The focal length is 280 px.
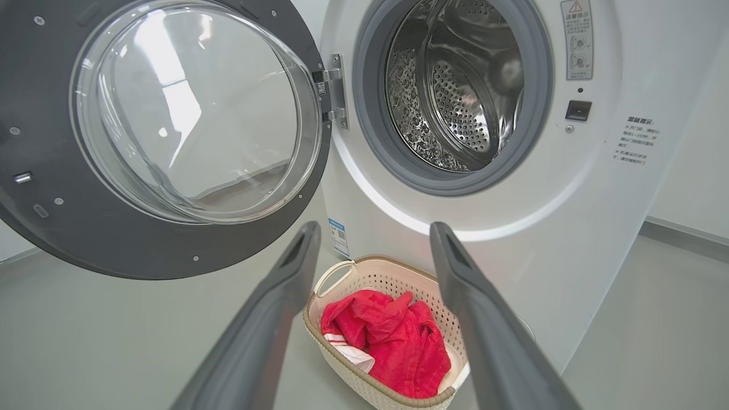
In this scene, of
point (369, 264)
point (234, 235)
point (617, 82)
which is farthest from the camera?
point (369, 264)

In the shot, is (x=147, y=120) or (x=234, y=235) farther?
(x=234, y=235)

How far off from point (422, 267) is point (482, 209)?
6.71 inches

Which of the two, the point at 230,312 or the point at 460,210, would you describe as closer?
the point at 460,210

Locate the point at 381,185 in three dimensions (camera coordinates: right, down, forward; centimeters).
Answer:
(3.4, -8.5, 56.5)

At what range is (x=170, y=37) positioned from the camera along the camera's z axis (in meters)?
0.307

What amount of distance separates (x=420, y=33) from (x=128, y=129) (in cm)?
40.4

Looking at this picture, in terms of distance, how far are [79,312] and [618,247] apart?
1175mm

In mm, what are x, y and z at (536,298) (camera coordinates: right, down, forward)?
(274, 112, 438)

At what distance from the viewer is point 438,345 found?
514 mm

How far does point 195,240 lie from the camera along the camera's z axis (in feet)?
1.302

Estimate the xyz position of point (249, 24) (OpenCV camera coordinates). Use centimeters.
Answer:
(-14.8, -26.2, 35.2)

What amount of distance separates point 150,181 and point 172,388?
433 mm

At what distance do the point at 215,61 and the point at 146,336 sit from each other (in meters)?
0.645

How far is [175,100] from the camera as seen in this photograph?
1.078ft

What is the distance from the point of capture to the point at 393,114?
509mm

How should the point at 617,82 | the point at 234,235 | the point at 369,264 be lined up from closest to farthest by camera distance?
the point at 617,82
the point at 234,235
the point at 369,264

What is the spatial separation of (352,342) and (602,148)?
45.5 centimetres

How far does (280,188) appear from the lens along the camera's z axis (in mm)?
456

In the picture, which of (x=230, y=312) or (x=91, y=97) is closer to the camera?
(x=91, y=97)

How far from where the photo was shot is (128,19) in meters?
0.283

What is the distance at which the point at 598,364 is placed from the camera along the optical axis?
0.525m

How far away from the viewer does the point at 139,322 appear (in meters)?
0.684
